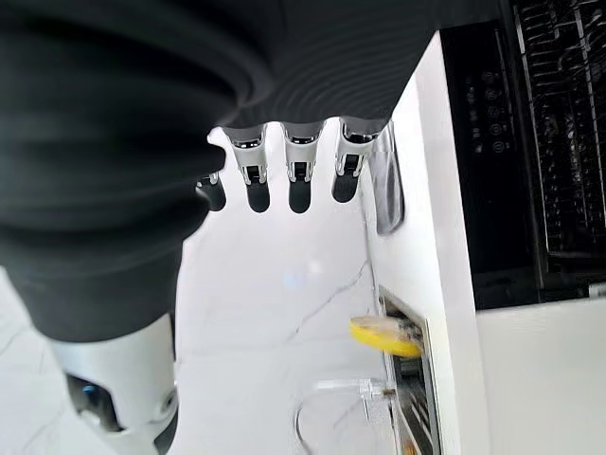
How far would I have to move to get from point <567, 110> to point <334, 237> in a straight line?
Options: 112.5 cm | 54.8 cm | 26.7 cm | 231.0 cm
54.8 cm
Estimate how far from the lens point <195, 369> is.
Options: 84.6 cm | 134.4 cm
84.6 cm
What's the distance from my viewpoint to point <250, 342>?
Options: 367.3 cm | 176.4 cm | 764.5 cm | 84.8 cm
84.8 cm
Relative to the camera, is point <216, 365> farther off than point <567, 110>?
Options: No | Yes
Yes
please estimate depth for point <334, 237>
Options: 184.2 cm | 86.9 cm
86.9 cm
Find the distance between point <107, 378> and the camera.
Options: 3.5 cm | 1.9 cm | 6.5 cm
6.5 cm
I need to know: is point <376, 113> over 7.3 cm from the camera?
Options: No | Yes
Yes
